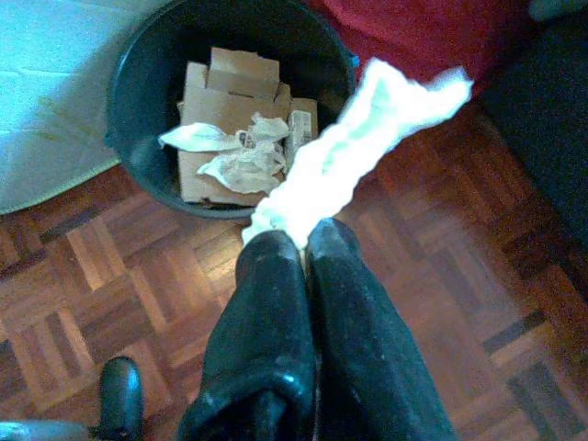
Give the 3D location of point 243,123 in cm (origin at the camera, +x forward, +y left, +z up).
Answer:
(57.4, 7.6, 14.8)

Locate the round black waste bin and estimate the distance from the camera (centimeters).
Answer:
[138,64], 48.1 centimeters

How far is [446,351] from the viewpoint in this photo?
2.225ft

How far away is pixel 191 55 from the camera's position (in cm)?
53.8

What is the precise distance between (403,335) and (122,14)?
52.2 centimetres

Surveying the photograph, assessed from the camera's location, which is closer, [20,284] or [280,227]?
[280,227]

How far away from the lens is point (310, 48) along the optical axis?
495mm

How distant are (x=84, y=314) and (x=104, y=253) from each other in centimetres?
11.7

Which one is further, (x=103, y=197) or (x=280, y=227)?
(x=103, y=197)

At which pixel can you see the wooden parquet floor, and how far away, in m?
(138, 276), 0.694 m

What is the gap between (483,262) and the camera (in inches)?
27.57

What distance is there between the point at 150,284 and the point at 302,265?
67.5cm

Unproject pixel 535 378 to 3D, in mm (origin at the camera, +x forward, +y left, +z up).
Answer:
(670, -440, -290)

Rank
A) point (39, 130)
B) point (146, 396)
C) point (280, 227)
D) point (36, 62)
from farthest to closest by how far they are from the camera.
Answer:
point (146, 396)
point (39, 130)
point (36, 62)
point (280, 227)

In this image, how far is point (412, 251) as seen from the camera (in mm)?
706

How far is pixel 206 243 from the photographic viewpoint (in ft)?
2.28

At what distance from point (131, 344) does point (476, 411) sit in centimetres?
63.2

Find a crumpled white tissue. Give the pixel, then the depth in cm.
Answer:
(363, 147), 10.6 cm

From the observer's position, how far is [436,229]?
2.332ft

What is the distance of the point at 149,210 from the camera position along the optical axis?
70.8 centimetres
